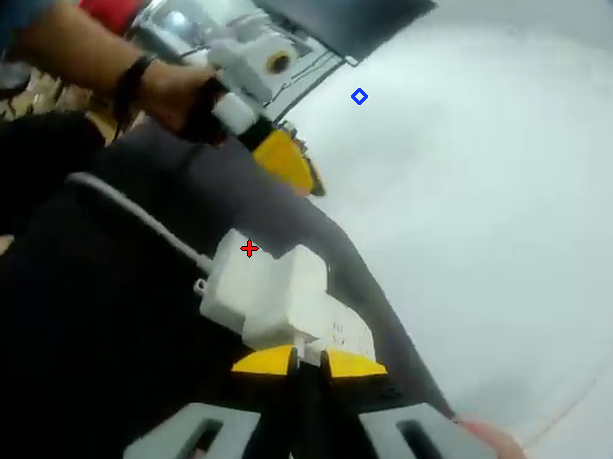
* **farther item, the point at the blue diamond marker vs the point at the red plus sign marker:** the point at the blue diamond marker
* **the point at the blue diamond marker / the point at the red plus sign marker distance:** 1604 mm
